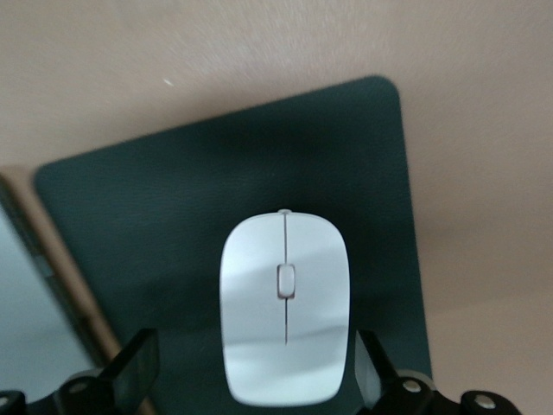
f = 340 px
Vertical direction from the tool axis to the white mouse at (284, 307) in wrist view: up
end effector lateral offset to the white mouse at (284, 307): right by 0.013m
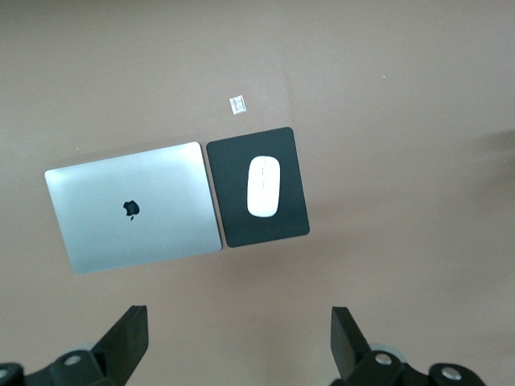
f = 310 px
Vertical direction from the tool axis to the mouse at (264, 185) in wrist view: up
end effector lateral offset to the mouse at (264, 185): right by 0.018m
